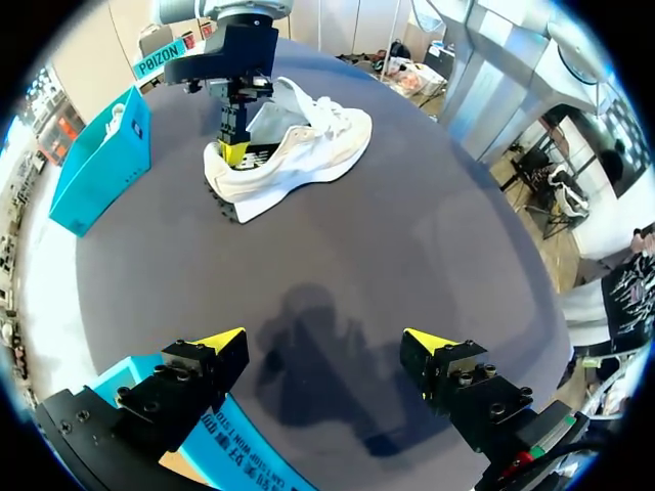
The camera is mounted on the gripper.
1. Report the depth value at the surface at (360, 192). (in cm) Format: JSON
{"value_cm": 33.3}
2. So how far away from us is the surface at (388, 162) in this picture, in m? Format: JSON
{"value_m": 0.358}
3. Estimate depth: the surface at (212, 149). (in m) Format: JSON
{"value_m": 0.212}
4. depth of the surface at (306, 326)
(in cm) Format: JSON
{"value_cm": 26.5}
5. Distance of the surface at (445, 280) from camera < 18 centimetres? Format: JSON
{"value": false}
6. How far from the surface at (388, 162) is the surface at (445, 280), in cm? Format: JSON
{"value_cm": 22.8}
